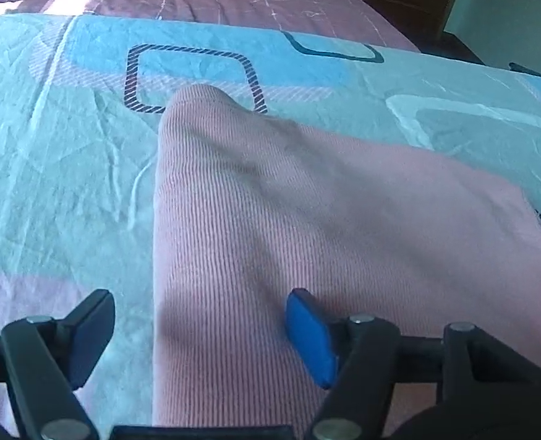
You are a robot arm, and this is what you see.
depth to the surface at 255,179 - 209 millimetres
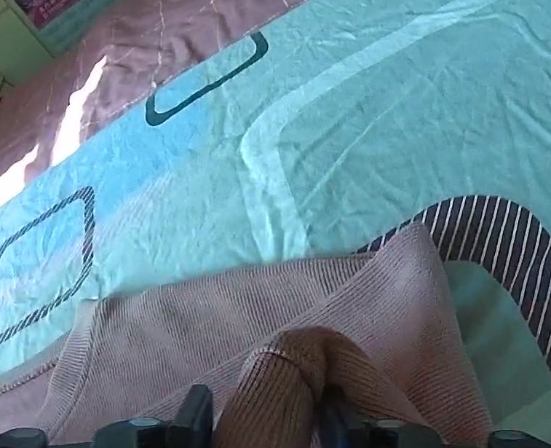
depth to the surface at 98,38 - 1436 millimetres
